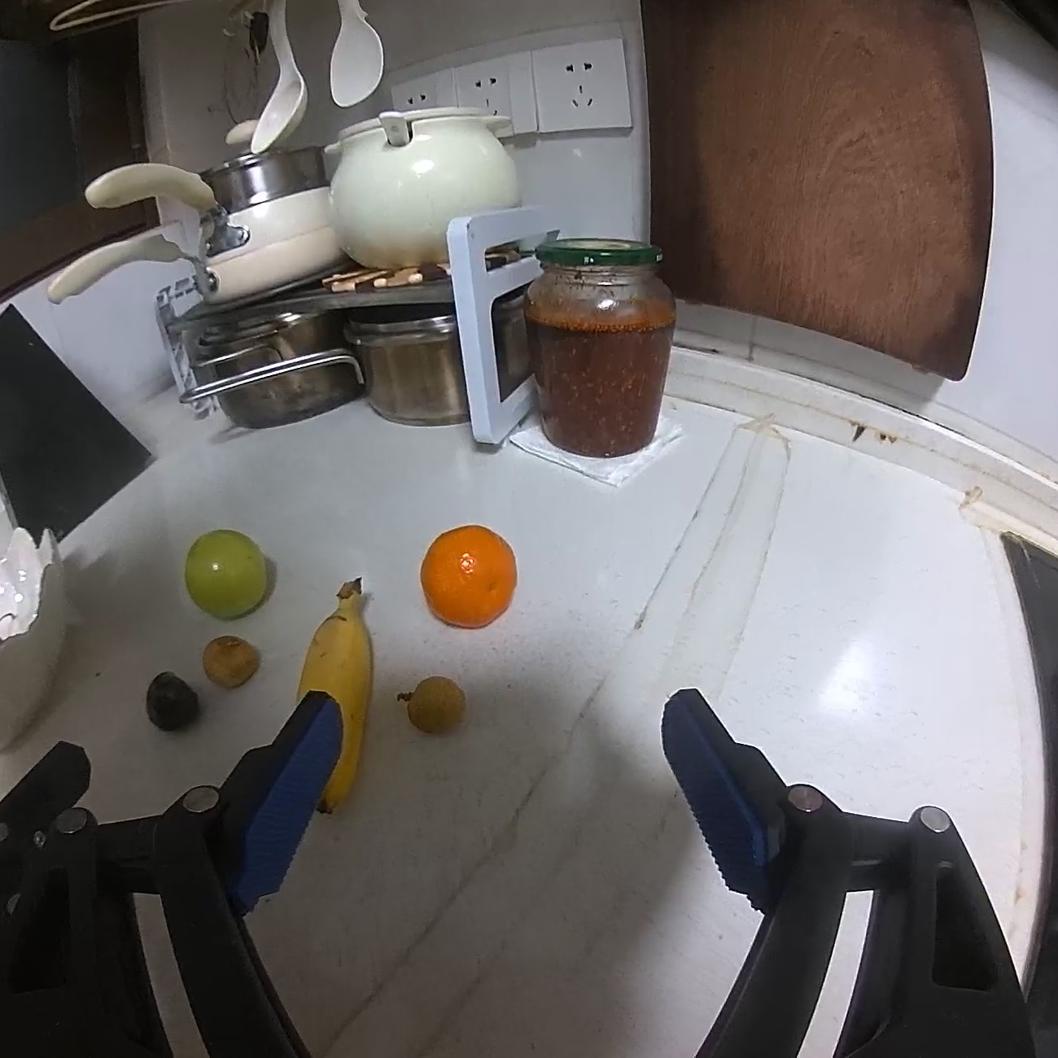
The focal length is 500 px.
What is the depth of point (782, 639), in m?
0.216
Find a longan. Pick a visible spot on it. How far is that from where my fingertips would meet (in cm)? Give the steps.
Where the fingertips would meet: at (505, 698), depth ~ 12.9 cm
Longan: at (436, 704), depth ~ 19.0 cm
Forward = object depth - fingertip depth = 19.0 - 12.9 = 6.1 cm
Right of the fingertips ~ -2.6 cm
Down from the fingertips ~ 2.0 cm
Total distance = sqrt(forward**2 + right**2 + down**2) = sqrt(6.1**2 + (-2.6)**2 + 2.0**2) = 6.9 cm
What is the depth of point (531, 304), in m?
0.294
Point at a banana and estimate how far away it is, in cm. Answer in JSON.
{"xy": [340, 675], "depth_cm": 19.4}
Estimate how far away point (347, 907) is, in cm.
14.3
